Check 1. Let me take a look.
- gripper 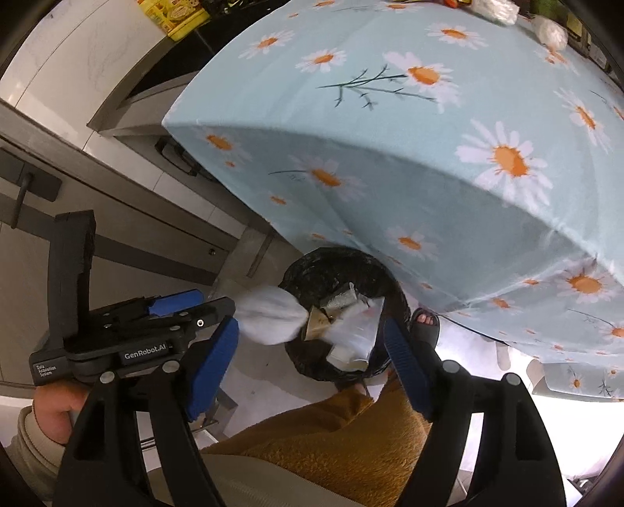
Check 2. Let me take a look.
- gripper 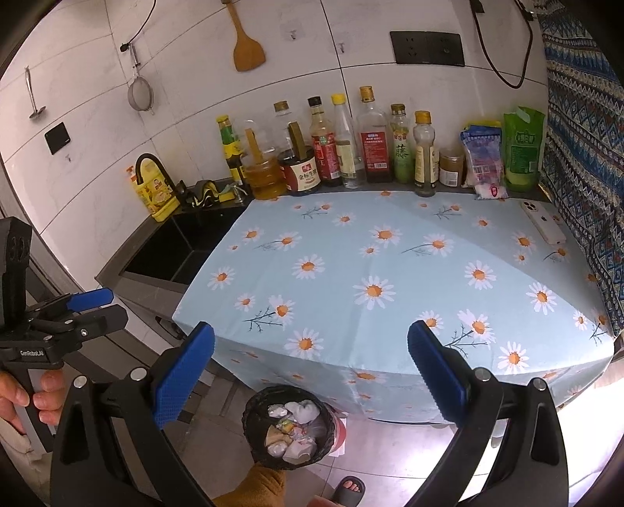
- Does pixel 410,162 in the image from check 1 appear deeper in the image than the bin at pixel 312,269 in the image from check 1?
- No
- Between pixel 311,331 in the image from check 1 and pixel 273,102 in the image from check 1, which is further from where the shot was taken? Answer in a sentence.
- Of pixel 273,102 in the image from check 1 and pixel 311,331 in the image from check 1, the one farther from the camera is pixel 311,331 in the image from check 1.
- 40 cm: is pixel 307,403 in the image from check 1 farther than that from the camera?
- Yes
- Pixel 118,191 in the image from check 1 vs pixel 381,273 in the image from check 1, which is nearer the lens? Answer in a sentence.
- Of pixel 381,273 in the image from check 1 and pixel 118,191 in the image from check 1, the one nearer the lens is pixel 381,273 in the image from check 1.
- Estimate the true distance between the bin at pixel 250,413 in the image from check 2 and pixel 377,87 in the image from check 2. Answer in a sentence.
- The straight-line distance between the bin at pixel 250,413 in the image from check 2 and pixel 377,87 in the image from check 2 is 91.5 cm.
